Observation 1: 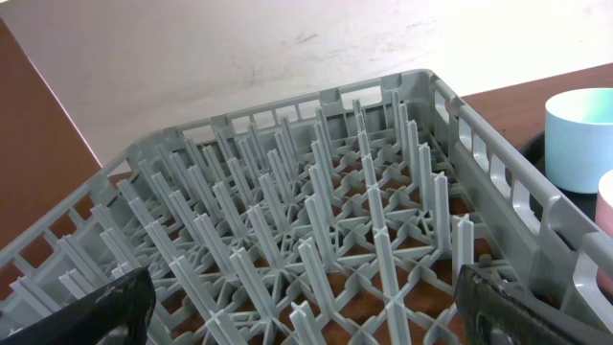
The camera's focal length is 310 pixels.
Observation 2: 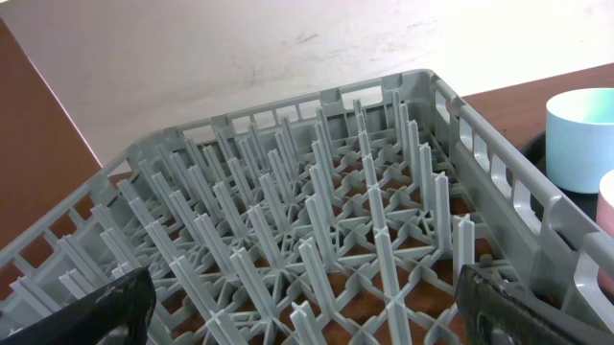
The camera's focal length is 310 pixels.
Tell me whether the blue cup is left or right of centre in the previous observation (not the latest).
Right.

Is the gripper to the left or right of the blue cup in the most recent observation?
Left.

